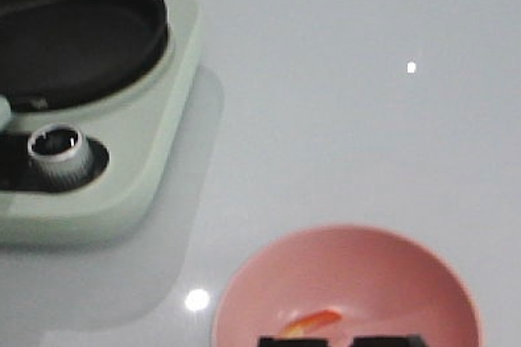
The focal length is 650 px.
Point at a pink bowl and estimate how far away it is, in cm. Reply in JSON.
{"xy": [368, 277], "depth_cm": 38.0}
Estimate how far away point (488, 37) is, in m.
0.588
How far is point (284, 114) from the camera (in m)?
0.519
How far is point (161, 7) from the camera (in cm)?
47.9
